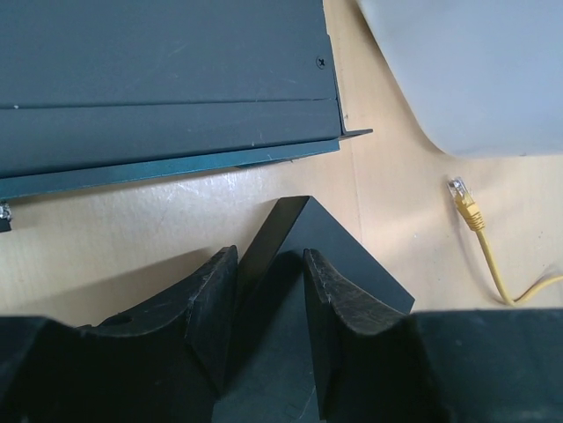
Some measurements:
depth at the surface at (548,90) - 0.158 m.
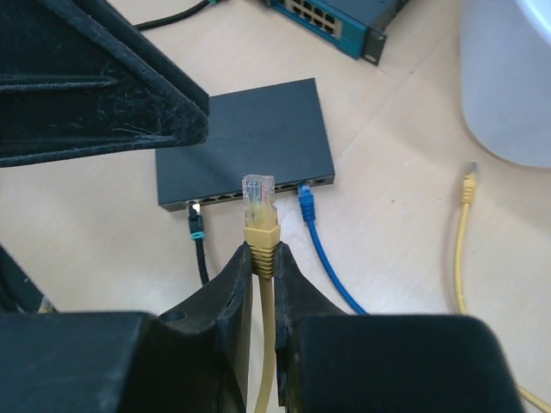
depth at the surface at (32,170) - 0.344 m.
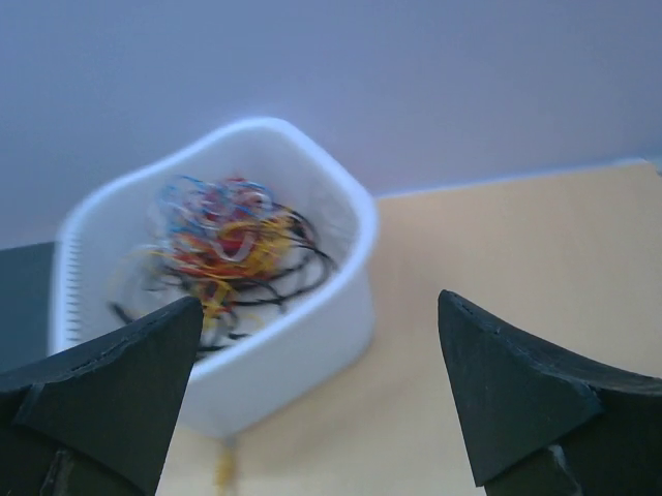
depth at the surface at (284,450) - 0.367 m.
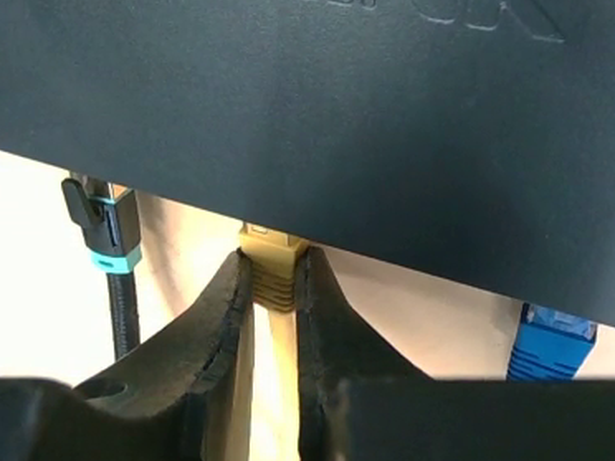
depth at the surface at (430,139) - 0.096 m.
